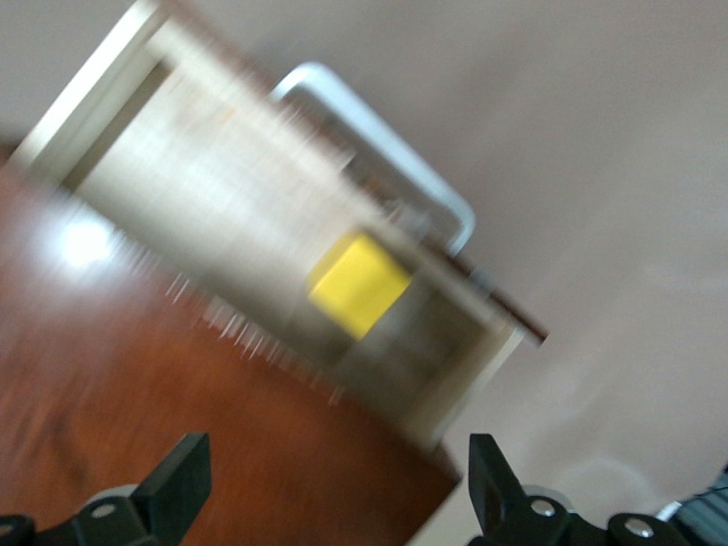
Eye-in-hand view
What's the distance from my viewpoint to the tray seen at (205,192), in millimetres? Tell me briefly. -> The tray seen at (205,192) appears at a camera distance of 307 mm.
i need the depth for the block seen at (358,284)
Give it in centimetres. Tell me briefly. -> The camera sees the block seen at (358,284) at a depth of 30.8 cm.
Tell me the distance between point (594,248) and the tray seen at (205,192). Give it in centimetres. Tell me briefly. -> The segment joining point (594,248) and the tray seen at (205,192) has a length of 43.5 cm.
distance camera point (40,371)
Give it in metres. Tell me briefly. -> Point (40,371) sits 0.230 m from the camera.
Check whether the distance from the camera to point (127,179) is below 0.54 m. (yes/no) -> yes
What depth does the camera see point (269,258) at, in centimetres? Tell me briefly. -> Point (269,258) appears at a camera distance of 32.5 cm.
